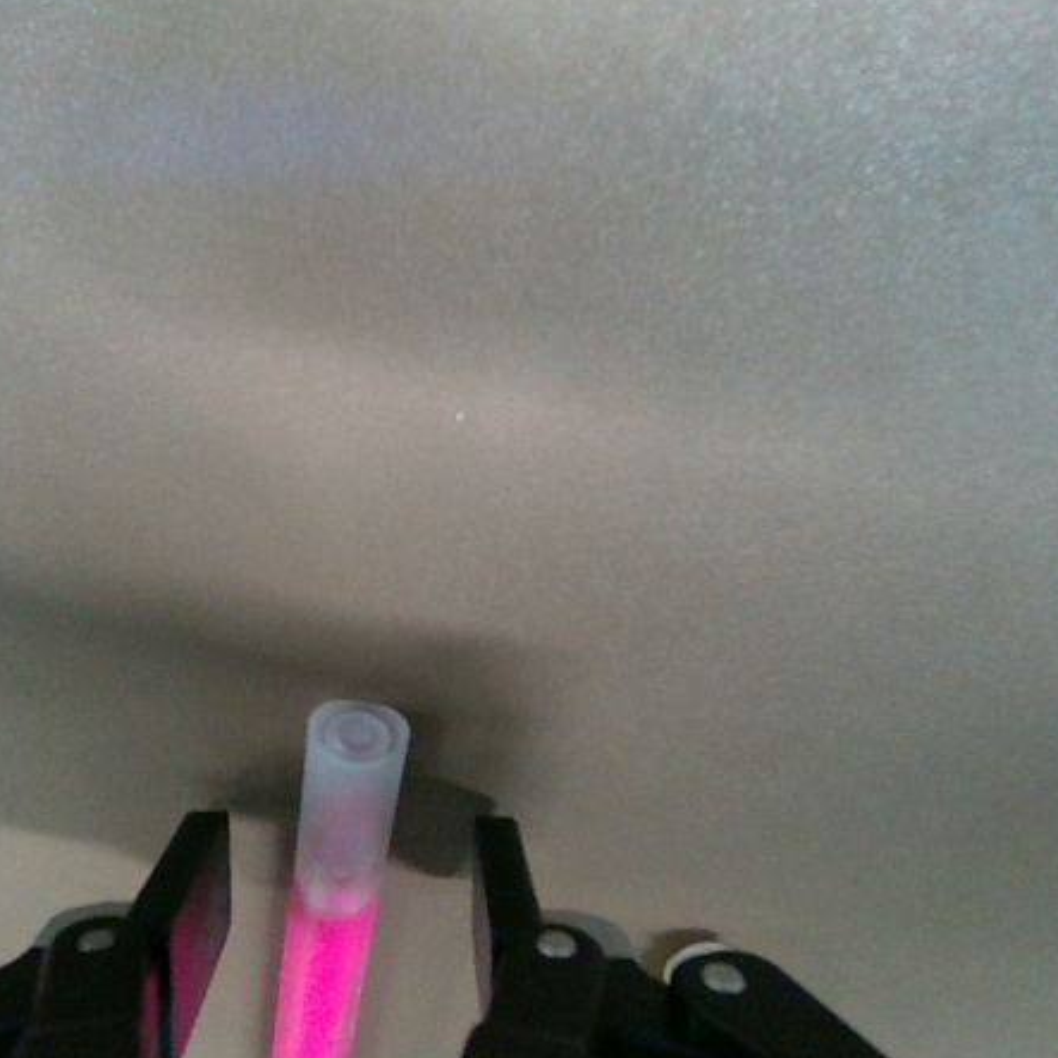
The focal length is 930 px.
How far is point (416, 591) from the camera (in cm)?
13.5
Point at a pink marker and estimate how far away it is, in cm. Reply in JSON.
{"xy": [359, 741], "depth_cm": 13.7}
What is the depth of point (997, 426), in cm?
11.9
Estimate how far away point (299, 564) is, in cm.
13.3
